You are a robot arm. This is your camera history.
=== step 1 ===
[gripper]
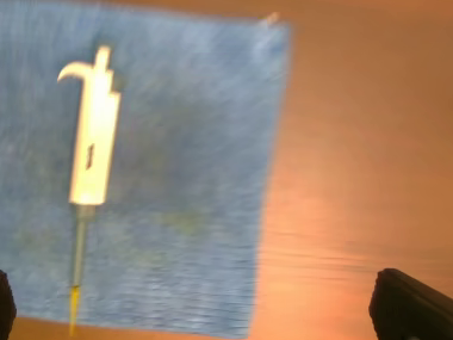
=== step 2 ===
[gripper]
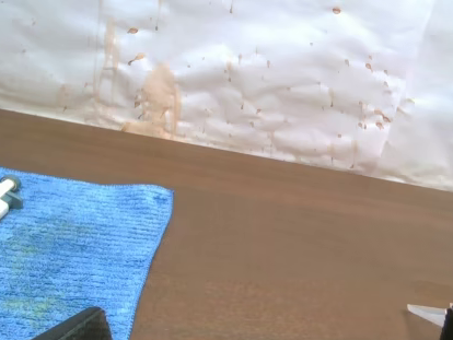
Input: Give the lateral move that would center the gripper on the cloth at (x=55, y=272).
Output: Left by 19.5 centimeters.
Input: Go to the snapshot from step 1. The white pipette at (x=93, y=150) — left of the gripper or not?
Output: Yep.
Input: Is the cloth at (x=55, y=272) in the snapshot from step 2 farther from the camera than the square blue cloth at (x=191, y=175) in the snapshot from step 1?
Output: Nope.
